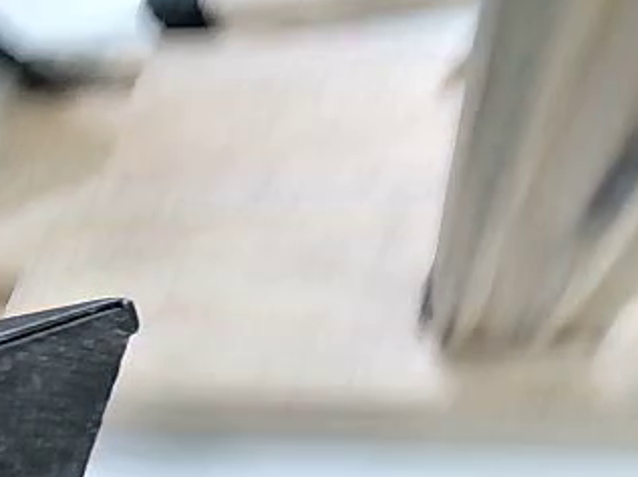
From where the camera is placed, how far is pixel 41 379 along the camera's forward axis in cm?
8.4

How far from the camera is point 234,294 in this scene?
15.9 cm

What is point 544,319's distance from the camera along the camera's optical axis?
0.390 ft

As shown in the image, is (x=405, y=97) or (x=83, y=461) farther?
(x=405, y=97)

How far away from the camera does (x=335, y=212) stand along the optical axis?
0.168m

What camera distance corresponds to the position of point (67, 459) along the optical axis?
0.088m

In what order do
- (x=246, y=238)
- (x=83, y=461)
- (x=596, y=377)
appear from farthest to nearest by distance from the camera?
(x=246, y=238)
(x=596, y=377)
(x=83, y=461)

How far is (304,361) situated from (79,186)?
0.331 feet

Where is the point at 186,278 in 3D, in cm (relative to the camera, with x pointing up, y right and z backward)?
(-1.1, -3.3, -16.7)

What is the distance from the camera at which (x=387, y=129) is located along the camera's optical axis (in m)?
0.186

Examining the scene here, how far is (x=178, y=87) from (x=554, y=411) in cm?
16.3

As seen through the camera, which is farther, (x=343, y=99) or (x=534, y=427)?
(x=343, y=99)

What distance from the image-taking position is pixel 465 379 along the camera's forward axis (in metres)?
0.130

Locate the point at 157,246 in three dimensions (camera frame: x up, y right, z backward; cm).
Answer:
(-0.3, -4.2, -17.7)

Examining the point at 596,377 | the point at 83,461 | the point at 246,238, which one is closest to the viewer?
the point at 83,461

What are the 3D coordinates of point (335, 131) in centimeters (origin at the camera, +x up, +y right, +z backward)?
(3.2, 0.5, -19.1)

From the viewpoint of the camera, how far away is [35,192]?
207mm

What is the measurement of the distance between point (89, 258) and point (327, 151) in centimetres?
7.1

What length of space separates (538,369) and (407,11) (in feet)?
0.560

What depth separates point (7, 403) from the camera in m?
0.077

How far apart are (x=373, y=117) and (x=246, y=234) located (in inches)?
2.15

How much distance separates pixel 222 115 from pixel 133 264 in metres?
0.059
